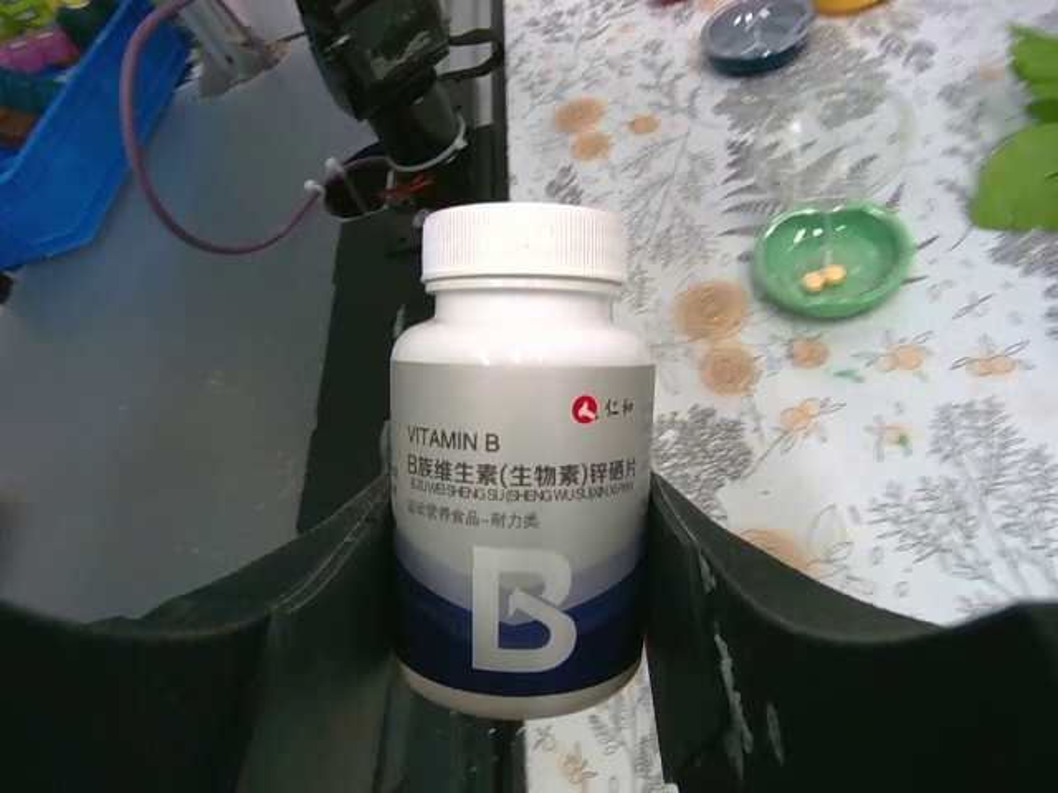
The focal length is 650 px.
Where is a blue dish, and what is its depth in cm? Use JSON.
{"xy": [757, 30], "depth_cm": 44.6}
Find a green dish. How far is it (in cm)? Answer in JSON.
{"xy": [832, 260], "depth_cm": 34.1}
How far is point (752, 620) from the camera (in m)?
0.07
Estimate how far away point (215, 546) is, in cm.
38.0
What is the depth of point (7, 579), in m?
0.42
